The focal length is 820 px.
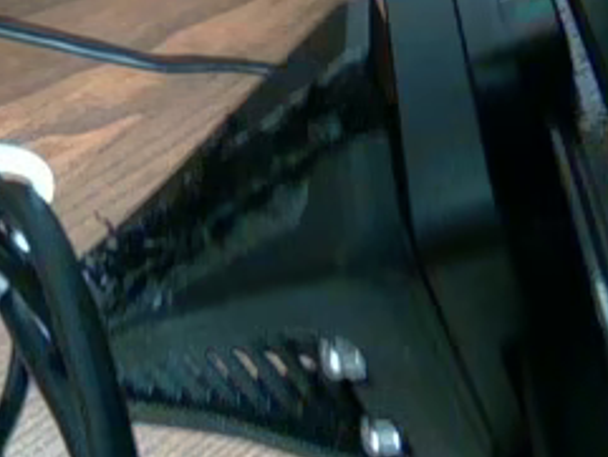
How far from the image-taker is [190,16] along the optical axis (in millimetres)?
325

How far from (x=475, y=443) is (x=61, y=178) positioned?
20.5 centimetres

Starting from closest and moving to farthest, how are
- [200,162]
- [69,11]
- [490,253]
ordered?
[490,253], [200,162], [69,11]

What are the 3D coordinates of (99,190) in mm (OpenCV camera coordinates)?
(-74, -14, 291)

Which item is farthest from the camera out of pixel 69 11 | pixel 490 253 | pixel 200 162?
pixel 69 11

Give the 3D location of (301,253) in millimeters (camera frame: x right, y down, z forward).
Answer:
(-1, 3, 97)

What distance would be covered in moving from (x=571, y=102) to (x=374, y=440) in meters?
0.054

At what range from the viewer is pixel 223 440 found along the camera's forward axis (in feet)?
1.018

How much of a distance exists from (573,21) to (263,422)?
0.073 m

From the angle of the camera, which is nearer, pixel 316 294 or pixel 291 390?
pixel 316 294

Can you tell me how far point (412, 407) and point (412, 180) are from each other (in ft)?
0.115

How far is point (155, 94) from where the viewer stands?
1.018ft

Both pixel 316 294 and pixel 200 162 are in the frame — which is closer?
pixel 316 294

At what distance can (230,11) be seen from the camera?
337 millimetres

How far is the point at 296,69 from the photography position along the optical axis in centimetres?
11.8

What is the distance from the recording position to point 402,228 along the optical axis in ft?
0.298

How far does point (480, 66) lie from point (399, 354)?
34mm

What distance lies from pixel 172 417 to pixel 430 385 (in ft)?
0.171

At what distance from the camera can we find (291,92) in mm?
116

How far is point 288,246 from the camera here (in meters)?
0.099

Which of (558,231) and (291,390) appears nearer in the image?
(558,231)

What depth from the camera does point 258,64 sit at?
341 millimetres

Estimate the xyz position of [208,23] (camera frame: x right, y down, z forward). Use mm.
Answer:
(-39, -79, 330)
